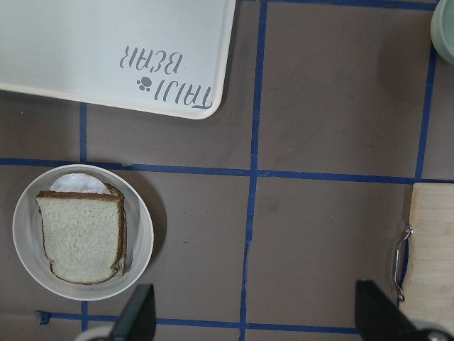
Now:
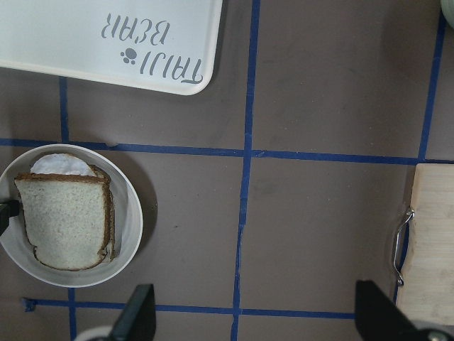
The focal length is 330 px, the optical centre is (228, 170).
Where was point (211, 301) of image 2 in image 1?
[218, 315]
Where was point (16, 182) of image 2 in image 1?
[38, 199]
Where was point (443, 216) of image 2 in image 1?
[440, 233]
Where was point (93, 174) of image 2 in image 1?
[109, 192]
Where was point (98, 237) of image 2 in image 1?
[111, 252]
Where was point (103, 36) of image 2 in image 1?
[122, 66]
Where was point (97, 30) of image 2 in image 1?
[116, 61]
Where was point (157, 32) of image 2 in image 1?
[170, 62]
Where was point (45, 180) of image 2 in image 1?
[65, 198]
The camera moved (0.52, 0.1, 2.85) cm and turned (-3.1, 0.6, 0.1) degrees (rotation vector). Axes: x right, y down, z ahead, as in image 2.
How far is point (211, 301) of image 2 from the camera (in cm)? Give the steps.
Same point in image 1: (218, 315)
Lens distortion: small
With the camera's turn undone = (218, 315) rotated by (3.1, -0.6, -0.1) degrees = (215, 294)
Disparity in y = 294 - 301 = -7 px, too small to triangulate
Depth: about 49.0 cm
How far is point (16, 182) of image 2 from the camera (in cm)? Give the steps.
Same point in image 1: (38, 199)
Lens distortion: small
With the camera's turn undone = (38, 199) rotated by (3.1, -0.6, -0.1) degrees = (34, 182)
Disparity in x = 34 - 16 = 18 px
Pixels from centre = 34 - 228 = -194 px
Depth = (focal length * move right - pixels from centre * move ahead) / disparity = (330 * 0.52 - (-194) * 2.85) / 18 = (171.6 - (-552.9)) / 18 = 724.5 / 18 = 40.2 cm
